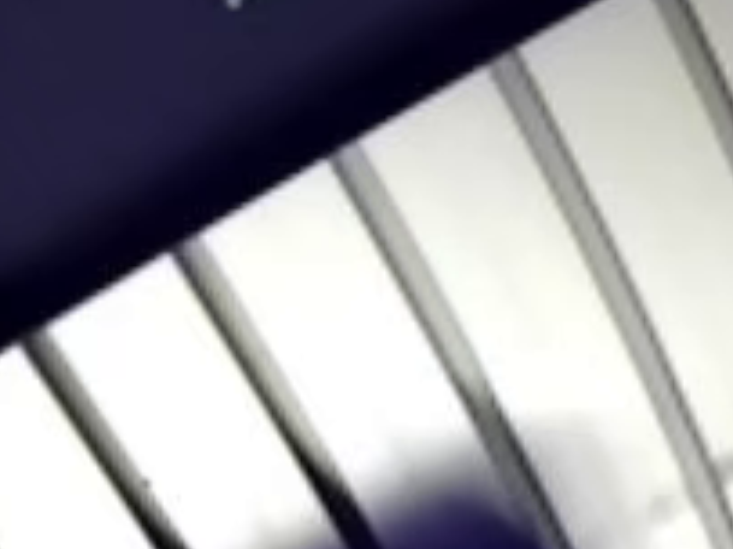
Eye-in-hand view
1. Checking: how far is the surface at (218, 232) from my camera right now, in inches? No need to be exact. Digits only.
15
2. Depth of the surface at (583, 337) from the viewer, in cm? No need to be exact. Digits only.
39
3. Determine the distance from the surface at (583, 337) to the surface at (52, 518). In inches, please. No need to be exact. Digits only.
6
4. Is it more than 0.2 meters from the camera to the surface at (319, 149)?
Yes
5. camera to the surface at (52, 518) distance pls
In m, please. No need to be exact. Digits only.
0.39
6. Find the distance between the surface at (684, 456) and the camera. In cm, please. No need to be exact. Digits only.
41
